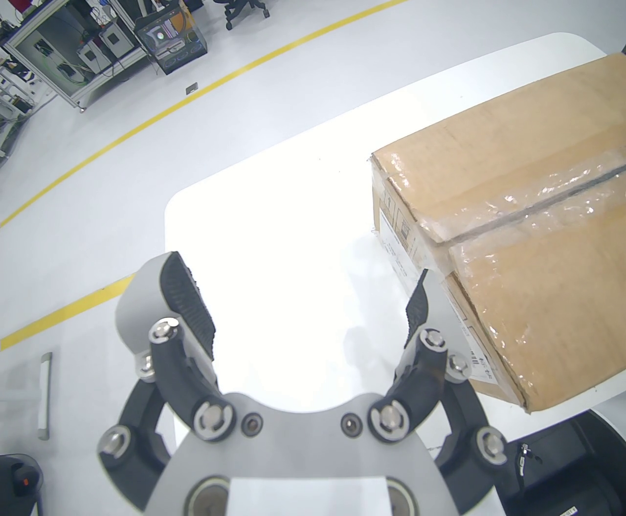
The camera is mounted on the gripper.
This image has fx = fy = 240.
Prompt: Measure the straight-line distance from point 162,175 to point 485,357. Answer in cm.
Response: around 193.3 cm

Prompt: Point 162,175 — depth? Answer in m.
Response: around 1.592 m

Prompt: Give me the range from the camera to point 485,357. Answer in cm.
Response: around 17.0 cm

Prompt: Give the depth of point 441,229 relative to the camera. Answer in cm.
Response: around 18.8 cm

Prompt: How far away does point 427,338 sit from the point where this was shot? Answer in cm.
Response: around 8.6 cm

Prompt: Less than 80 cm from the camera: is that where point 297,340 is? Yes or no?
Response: yes

